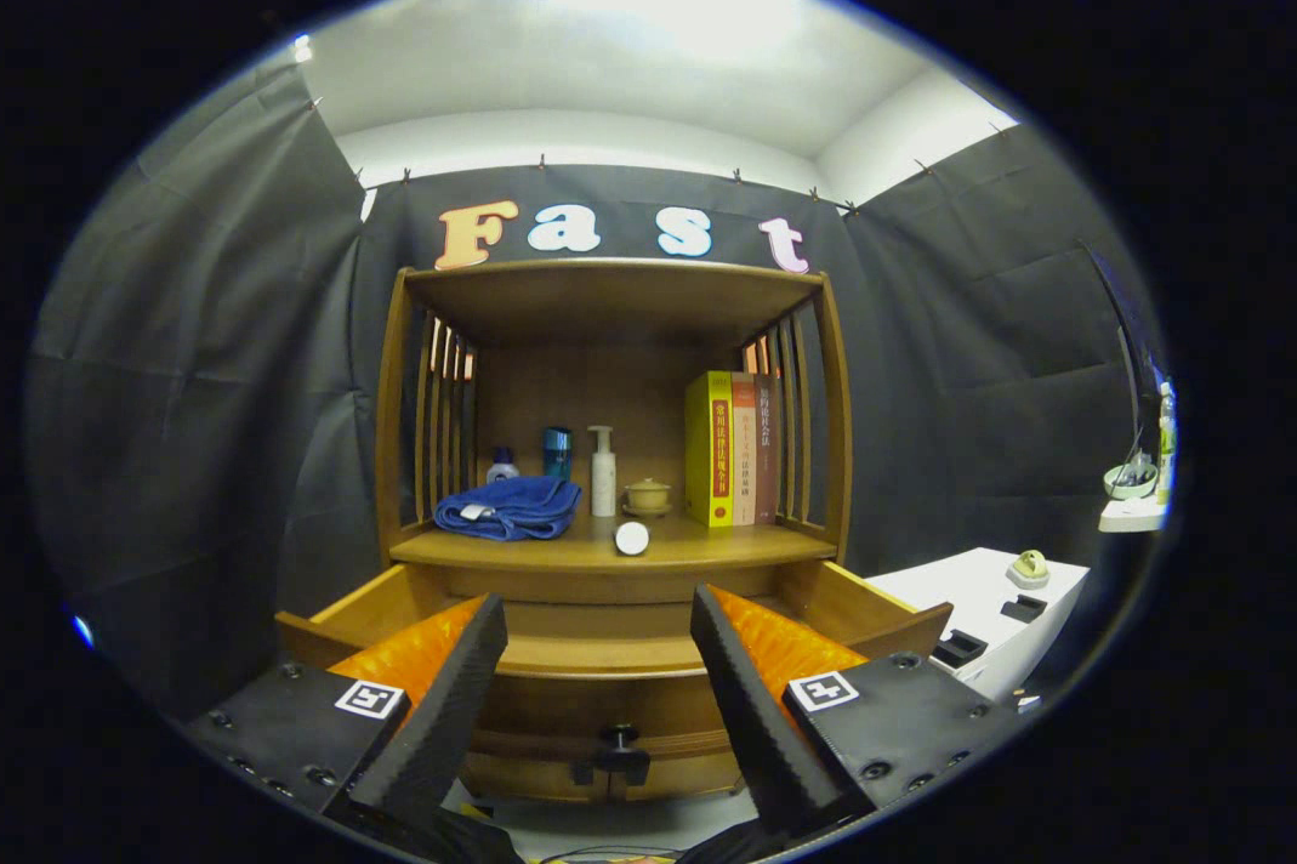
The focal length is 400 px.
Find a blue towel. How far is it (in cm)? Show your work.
Location: (530, 504)
Opposite edges: (436, 509), (575, 509)
Apparent span = 575 - 436 = 139 px
True span ≈ 19.7 cm
Distance from the camera = focal length · true span / apparent span = 400 · 19.7 / 139 = 56.7 cm
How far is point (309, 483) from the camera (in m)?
0.872
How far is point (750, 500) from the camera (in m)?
0.588
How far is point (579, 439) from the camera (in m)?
0.764
